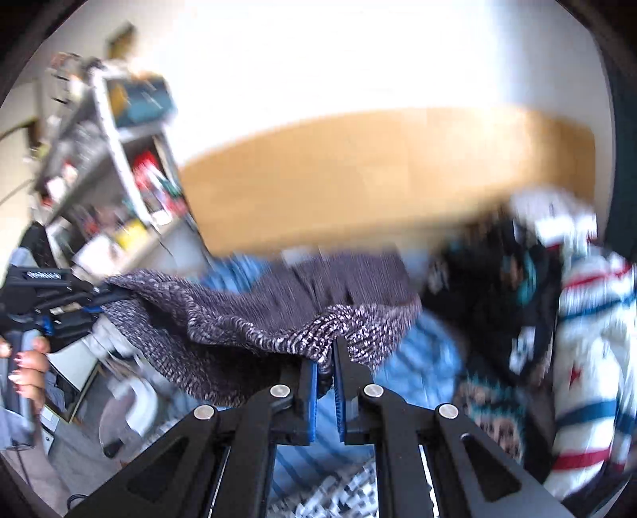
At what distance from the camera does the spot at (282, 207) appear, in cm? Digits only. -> 73.0
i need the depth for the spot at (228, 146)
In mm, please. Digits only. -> 626
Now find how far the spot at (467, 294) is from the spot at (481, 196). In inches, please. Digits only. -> 14.9
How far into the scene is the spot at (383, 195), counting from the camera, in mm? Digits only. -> 672
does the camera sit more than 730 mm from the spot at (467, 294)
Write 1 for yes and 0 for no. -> 0
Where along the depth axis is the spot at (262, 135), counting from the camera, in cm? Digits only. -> 60.5
